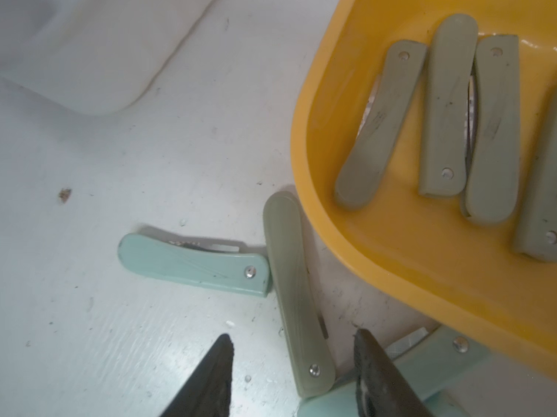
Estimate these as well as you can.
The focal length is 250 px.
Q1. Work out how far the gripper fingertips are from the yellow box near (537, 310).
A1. 0.13 meters.

